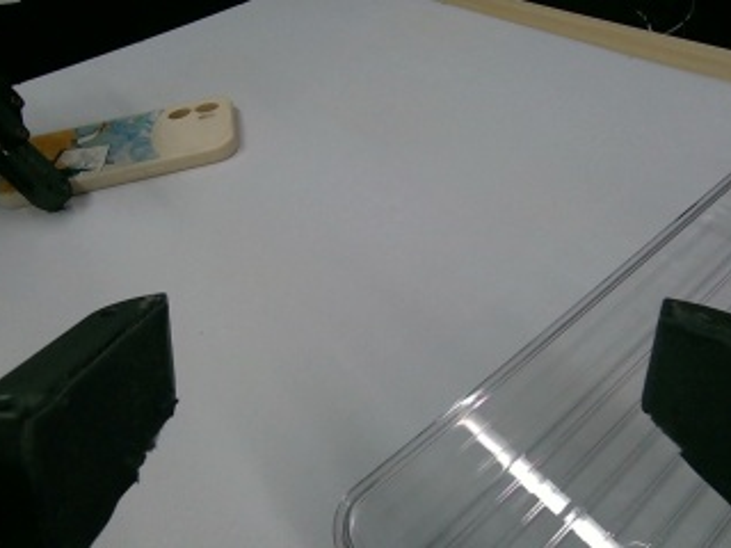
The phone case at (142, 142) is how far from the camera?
0.356 metres
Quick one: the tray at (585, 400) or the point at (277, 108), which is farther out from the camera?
the point at (277, 108)
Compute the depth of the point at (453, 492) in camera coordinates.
0.178 metres
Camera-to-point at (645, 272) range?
0.235 metres
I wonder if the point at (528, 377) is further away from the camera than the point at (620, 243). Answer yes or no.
no
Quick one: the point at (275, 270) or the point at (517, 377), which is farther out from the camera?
the point at (275, 270)
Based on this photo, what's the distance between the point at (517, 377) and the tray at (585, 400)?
0.027 metres
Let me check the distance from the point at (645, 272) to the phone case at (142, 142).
0.331 metres
